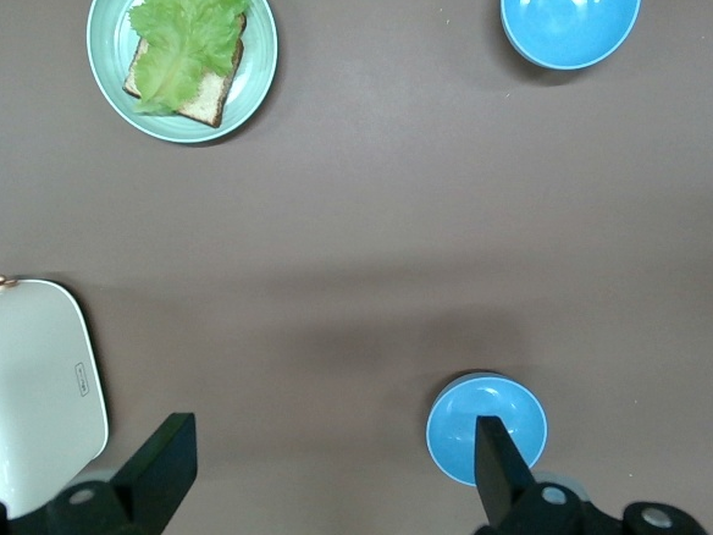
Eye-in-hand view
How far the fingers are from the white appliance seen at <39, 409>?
439 millimeters
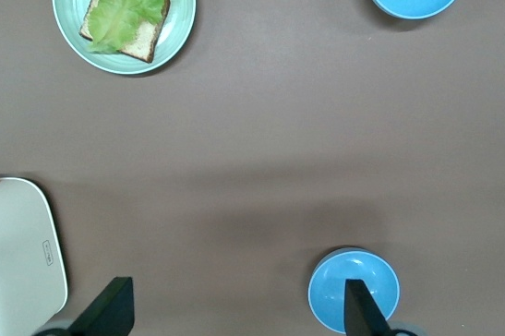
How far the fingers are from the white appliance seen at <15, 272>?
439 millimeters
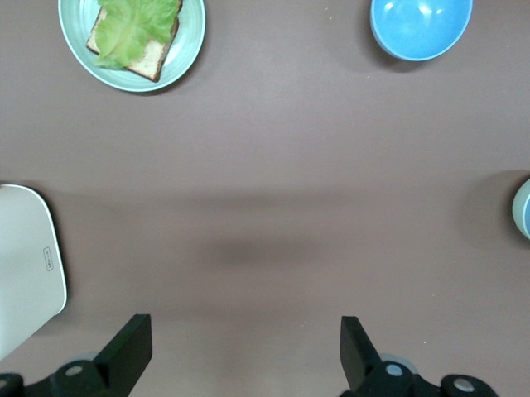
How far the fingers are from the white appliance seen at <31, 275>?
445 millimeters
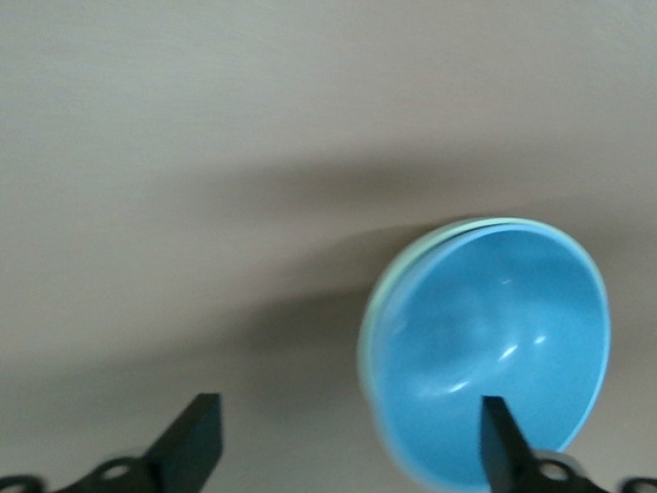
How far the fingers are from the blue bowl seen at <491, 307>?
136 millimeters
